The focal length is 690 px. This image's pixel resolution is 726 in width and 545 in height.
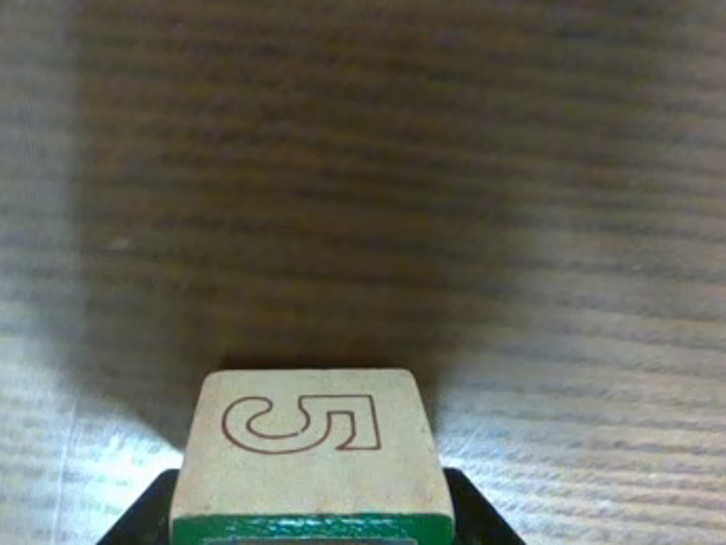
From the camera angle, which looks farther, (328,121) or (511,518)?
(511,518)

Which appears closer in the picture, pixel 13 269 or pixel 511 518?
pixel 13 269

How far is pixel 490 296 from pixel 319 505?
0.04 metres

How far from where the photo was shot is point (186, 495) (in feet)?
0.24

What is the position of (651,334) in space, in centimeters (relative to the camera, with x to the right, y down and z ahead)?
(4.2, 0.9, 10.5)

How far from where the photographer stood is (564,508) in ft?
0.37

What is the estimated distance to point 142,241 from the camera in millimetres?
92

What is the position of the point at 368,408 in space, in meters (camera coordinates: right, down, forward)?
(0.000, 0.017, 0.089)

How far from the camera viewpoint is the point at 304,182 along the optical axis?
0.09 m

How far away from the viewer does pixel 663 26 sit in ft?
0.30

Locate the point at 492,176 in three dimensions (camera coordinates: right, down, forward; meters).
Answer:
(0.017, -0.013, 0.095)

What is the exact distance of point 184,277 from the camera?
9.5cm

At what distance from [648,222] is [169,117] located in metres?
0.07

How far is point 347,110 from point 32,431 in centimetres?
6.7

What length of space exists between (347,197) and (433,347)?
26mm

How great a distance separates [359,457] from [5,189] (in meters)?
0.06

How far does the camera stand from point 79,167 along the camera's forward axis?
0.09 m

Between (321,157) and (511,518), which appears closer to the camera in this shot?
(321,157)

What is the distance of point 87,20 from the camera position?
8.2 centimetres

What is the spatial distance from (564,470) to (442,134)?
0.06m

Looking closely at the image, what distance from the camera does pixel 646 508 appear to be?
0.12 meters
